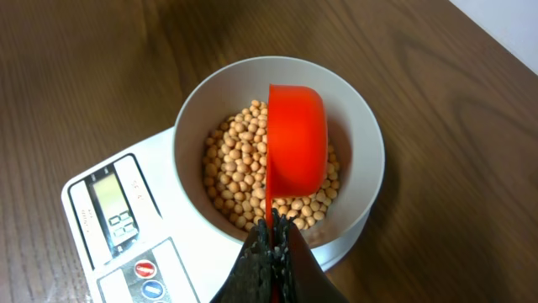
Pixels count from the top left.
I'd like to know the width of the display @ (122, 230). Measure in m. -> 0.019m
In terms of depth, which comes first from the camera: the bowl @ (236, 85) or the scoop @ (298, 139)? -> the scoop
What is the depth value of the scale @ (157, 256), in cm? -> 18.6cm
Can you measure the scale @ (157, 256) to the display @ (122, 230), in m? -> 0.033m
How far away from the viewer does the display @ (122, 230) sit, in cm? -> 19.3cm
